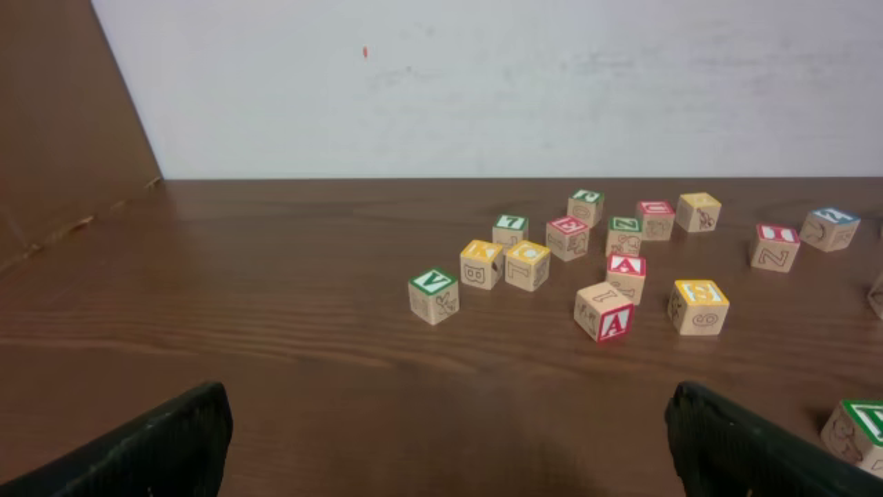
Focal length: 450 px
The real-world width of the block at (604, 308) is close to 1.8 in.
